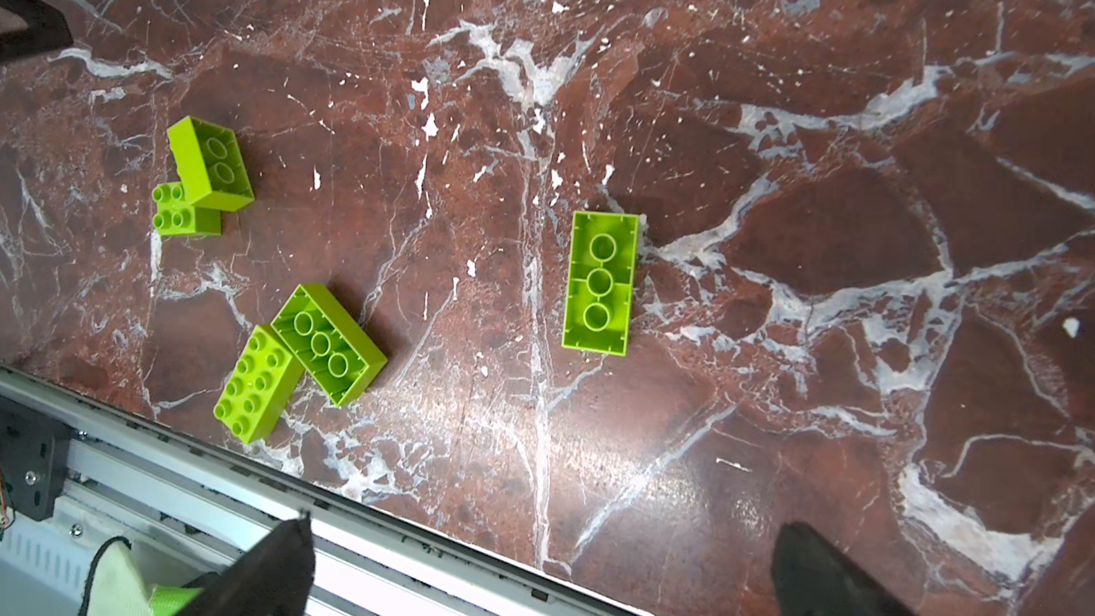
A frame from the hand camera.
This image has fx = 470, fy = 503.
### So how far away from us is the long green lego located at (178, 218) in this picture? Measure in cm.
29.9 cm

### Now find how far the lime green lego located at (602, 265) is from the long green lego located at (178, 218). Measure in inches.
10.7 in

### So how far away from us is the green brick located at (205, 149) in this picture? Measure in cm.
29.0 cm

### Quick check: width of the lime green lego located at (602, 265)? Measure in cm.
3.1 cm

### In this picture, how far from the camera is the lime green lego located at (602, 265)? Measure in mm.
234 mm

